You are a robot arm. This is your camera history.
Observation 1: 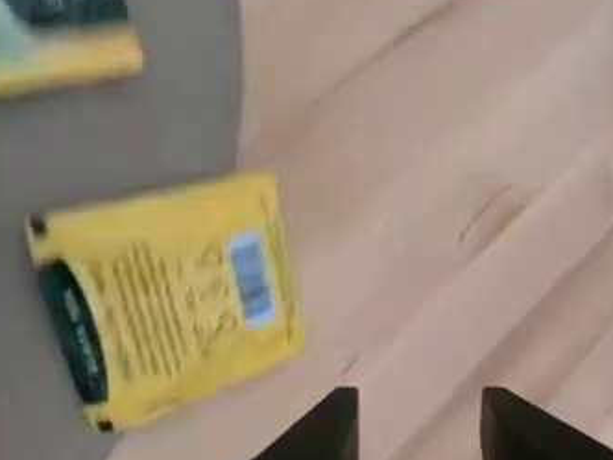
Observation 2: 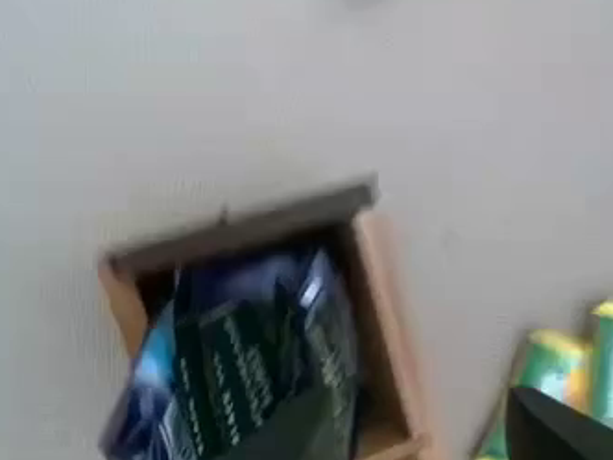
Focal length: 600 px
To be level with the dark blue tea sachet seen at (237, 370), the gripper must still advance 4.4 centimetres.
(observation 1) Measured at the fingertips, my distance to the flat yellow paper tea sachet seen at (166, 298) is 10.1 centimetres.
